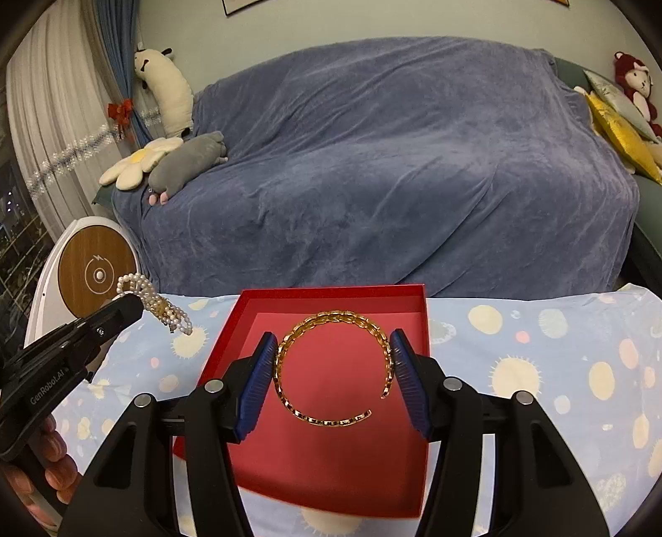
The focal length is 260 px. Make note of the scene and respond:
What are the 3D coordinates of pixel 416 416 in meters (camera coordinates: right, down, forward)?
(0.028, 0.049, 0.072)

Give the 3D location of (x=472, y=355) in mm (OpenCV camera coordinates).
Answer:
(161, 100, 249)

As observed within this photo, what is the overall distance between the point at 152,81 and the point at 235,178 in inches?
50.48

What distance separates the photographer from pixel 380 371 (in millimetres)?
266

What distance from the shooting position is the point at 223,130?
1.186 metres

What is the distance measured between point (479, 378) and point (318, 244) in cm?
62.0

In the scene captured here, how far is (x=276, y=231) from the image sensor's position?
0.802m

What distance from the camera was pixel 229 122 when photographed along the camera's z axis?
1.172 metres

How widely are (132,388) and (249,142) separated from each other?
116.4cm

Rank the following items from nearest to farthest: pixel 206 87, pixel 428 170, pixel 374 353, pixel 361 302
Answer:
pixel 374 353, pixel 361 302, pixel 428 170, pixel 206 87

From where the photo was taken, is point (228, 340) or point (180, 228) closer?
point (228, 340)

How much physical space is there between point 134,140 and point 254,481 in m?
1.826

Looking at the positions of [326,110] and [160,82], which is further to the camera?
[160,82]

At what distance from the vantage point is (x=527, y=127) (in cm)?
66.5

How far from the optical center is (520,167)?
56.0 centimetres

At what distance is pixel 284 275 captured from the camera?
2.885 feet

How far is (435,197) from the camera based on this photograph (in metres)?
0.628

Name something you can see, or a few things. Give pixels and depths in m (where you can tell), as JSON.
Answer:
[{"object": "tablecloth", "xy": [540, 352], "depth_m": 0.219}, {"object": "red box", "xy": [373, 477], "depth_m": 0.178}, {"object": "gold bangle", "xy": [323, 331]}]
